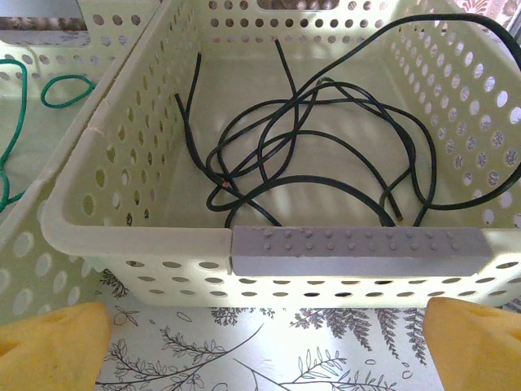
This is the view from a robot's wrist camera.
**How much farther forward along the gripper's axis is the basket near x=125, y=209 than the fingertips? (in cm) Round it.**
7 cm

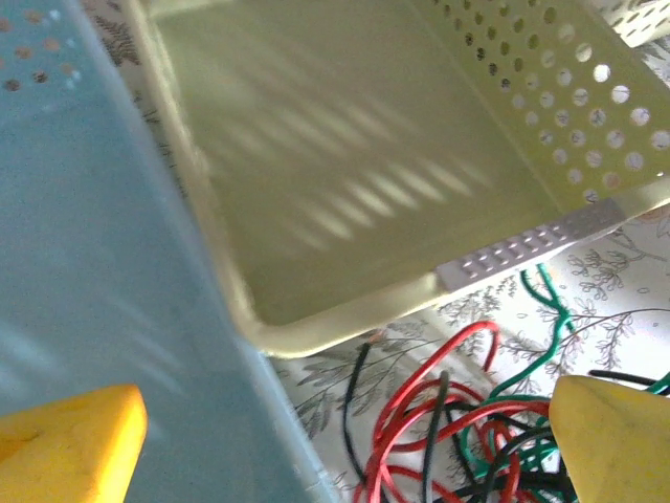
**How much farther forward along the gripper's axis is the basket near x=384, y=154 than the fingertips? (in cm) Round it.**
18 cm

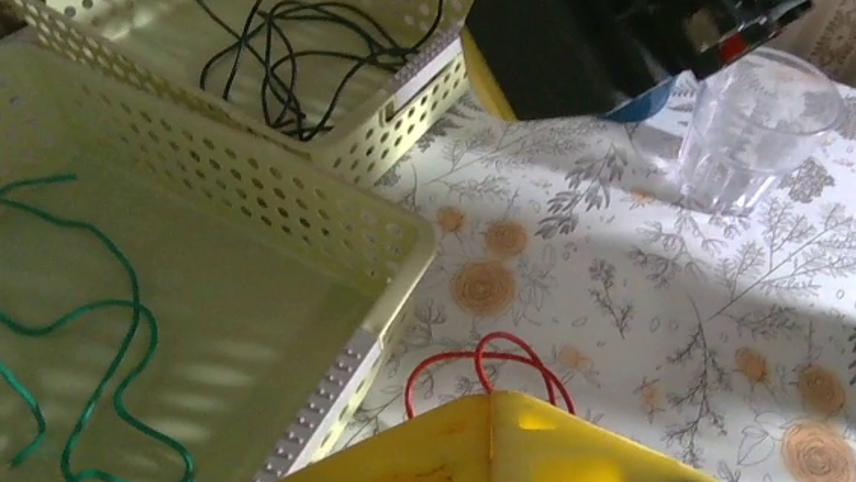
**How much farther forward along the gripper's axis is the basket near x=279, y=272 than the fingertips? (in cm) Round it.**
23 cm

